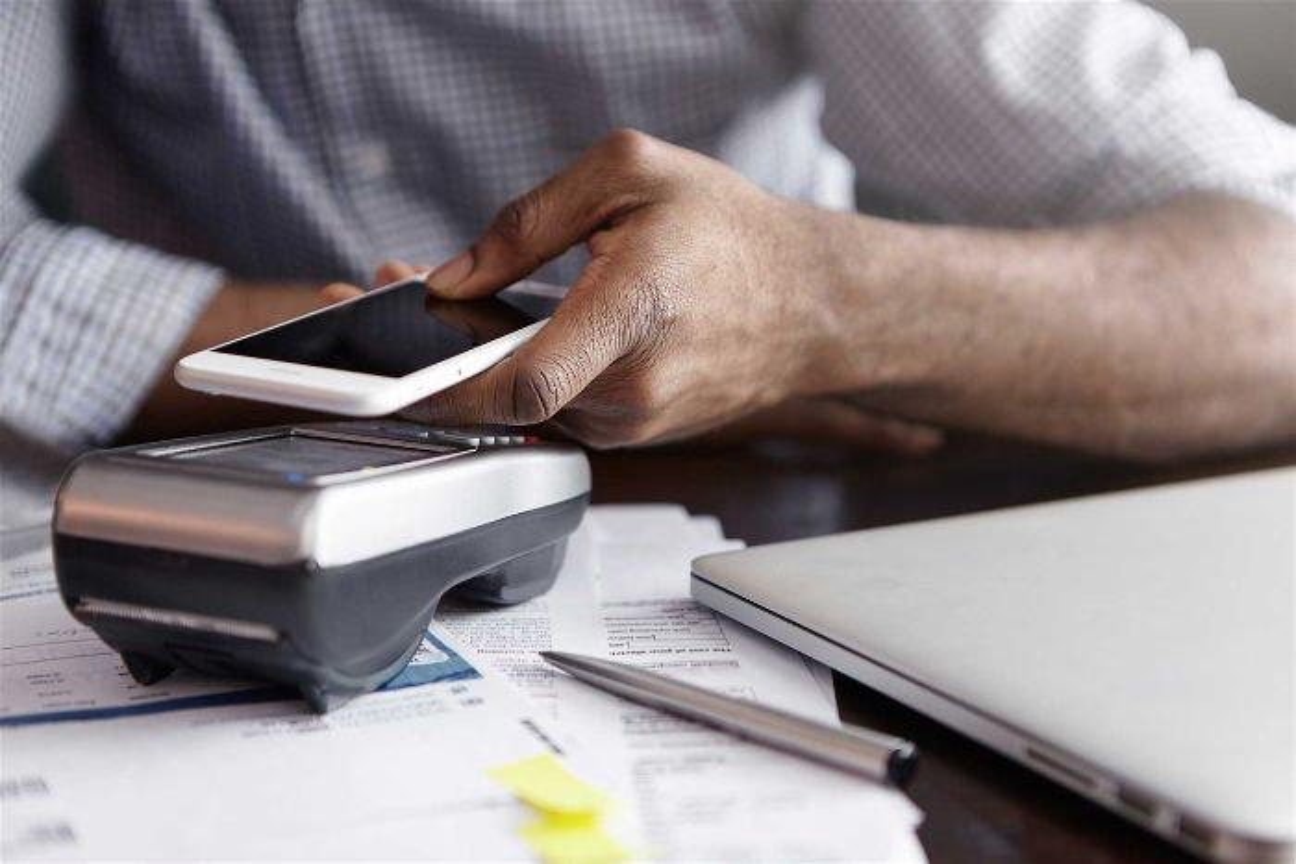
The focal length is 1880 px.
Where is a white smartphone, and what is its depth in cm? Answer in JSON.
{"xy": [373, 350], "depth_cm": 57.5}
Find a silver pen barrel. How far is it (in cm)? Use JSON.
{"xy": [748, 718], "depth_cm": 52.6}
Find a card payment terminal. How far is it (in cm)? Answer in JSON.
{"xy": [306, 546], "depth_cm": 50.5}
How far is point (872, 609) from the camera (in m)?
0.58
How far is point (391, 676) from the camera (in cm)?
56.0
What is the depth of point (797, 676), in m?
0.57
